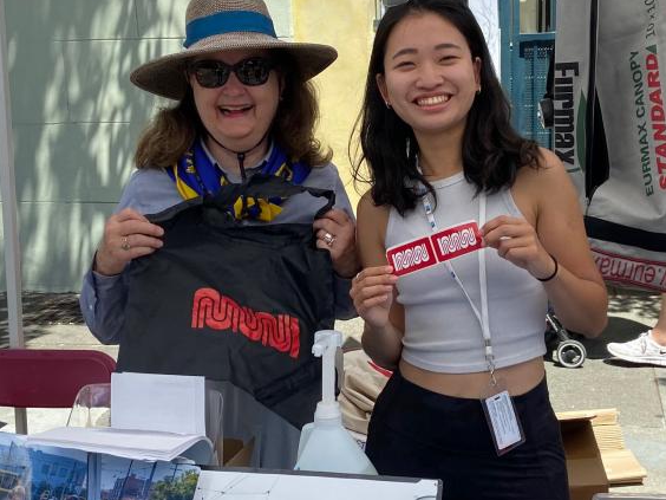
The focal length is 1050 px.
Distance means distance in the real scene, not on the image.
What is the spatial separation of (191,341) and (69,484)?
21.1 inches

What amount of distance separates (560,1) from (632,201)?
0.58m

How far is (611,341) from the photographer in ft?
20.3

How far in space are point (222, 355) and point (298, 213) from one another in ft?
1.30

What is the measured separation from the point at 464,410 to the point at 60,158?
588cm

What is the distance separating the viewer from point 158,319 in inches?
89.4

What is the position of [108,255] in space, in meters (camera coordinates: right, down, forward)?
(-0.49, 0.01, 2.31)

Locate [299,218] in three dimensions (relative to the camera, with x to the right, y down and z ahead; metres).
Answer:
(-0.08, -0.07, 2.40)

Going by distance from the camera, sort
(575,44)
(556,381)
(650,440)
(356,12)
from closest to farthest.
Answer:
1. (575,44)
2. (650,440)
3. (556,381)
4. (356,12)

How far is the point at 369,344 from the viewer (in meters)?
2.37

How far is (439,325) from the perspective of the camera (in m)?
2.27

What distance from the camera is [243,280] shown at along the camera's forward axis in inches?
89.7

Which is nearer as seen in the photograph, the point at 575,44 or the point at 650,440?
the point at 575,44

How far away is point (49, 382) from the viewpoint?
2887 millimetres

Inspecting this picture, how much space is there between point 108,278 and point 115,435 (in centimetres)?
65

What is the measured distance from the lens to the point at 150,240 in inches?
88.0

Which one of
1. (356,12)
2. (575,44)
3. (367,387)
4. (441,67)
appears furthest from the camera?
(356,12)

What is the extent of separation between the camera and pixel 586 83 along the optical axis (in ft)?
8.89

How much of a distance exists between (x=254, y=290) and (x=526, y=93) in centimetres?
518

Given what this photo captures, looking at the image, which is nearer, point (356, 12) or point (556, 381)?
point (556, 381)

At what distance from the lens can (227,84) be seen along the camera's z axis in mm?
2385

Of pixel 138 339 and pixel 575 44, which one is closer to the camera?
pixel 138 339

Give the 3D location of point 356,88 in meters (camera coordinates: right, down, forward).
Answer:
(0.17, -1.16, 7.58)
